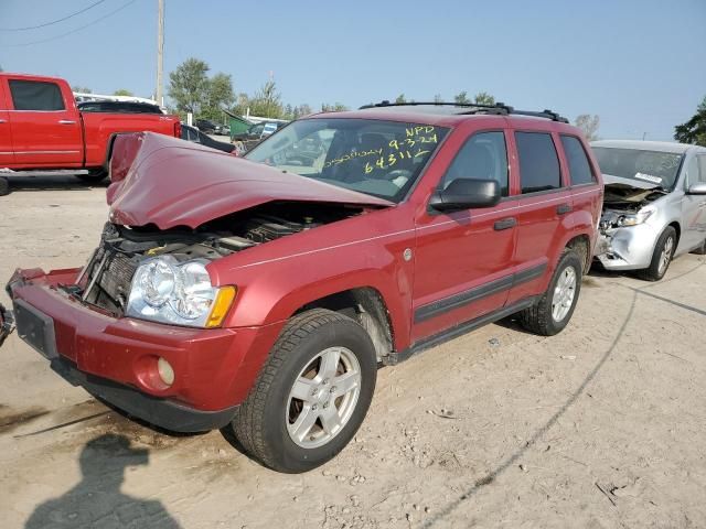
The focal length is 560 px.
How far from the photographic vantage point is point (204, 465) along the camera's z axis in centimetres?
274

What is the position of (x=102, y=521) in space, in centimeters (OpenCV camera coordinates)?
(-103, 106, 230)

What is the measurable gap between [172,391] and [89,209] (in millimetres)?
7452

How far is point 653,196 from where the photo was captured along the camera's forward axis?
22.8 feet

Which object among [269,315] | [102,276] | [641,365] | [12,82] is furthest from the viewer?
[12,82]

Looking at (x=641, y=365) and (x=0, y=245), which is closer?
(x=641, y=365)

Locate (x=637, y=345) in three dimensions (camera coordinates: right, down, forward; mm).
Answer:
(2444, 698, 4809)

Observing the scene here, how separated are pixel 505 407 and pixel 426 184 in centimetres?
152

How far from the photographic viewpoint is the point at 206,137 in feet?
42.8

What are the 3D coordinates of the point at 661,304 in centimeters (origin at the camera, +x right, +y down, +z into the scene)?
(334, 44, 605)

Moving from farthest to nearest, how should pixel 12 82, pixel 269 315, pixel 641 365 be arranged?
pixel 12 82 > pixel 641 365 > pixel 269 315

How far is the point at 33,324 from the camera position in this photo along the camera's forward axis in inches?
106

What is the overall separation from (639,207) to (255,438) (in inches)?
235

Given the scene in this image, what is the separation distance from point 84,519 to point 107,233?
164 centimetres

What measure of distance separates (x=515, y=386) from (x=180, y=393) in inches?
96.4

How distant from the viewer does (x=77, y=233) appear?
23.0 ft

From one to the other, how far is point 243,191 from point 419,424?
1.70 m

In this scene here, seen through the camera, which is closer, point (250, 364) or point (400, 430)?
point (250, 364)

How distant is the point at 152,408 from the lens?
7.69 feet

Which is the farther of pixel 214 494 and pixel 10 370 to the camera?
pixel 10 370

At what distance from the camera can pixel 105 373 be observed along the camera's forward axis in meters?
2.34

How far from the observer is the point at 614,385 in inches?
157

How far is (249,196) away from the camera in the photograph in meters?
2.53
